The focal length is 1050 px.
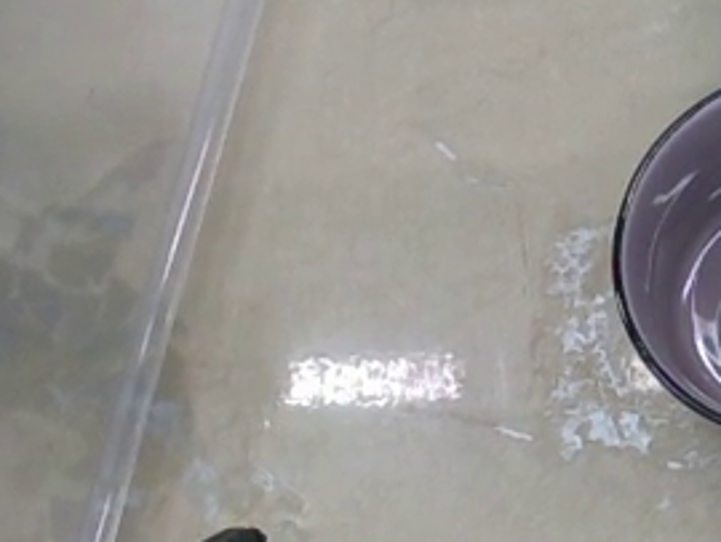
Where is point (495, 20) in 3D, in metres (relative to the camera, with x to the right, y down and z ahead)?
(0.047, -0.085, 0.370)

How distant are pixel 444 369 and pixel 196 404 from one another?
9.2 centimetres

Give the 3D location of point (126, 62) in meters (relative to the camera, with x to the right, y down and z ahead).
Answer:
(-0.083, -0.074, 0.422)

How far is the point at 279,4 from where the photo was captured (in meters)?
0.403

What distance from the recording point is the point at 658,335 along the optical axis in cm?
26.4

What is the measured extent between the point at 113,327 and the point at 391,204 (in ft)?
0.370

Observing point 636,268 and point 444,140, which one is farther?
point 444,140

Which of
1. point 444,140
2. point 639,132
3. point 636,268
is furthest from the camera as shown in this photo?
point 444,140

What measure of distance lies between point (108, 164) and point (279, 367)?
0.103 metres

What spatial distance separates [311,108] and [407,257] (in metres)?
0.066

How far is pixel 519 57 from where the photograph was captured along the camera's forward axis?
36.4cm

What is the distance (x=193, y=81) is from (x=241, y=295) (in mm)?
81

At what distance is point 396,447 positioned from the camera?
35.5 cm

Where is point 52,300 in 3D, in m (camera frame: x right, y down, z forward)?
(-0.111, 0.012, 0.416)

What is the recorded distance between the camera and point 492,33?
14.56 inches

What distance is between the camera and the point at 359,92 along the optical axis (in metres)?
0.385

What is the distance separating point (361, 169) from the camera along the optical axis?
0.379 meters

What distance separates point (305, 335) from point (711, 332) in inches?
5.50

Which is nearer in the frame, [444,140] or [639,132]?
[639,132]

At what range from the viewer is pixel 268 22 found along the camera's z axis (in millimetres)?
403

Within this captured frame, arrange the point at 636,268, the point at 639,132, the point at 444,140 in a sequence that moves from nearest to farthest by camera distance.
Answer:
the point at 636,268 → the point at 639,132 → the point at 444,140

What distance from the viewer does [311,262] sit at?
1.245 feet
